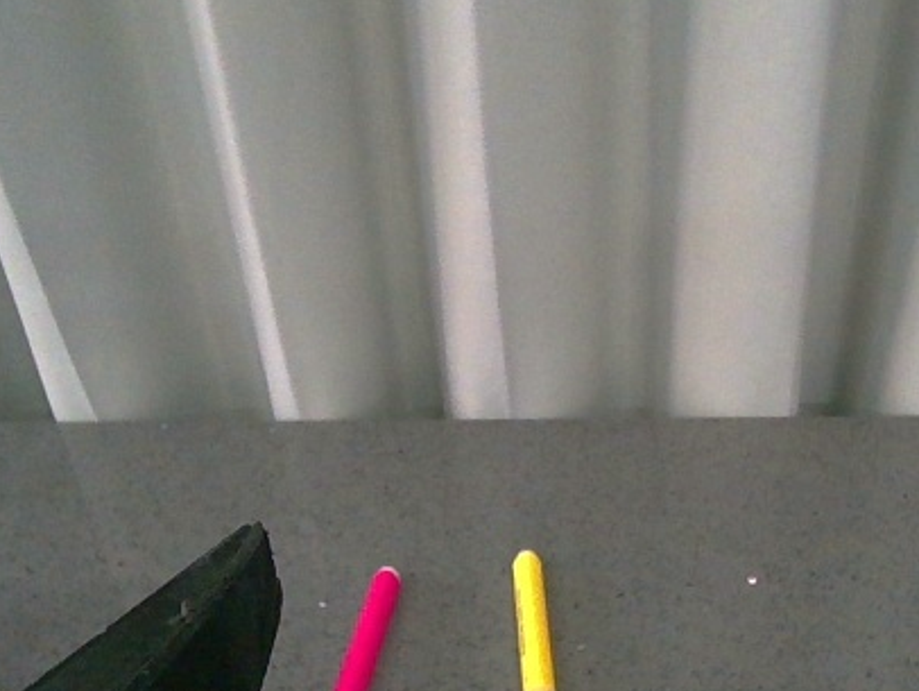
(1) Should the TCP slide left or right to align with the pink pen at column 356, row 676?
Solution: I'm going with left.
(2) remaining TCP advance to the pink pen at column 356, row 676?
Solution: About 22.4 centimeters, forward only.
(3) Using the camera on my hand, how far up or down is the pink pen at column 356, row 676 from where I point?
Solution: Roughly 28.4 centimeters down.
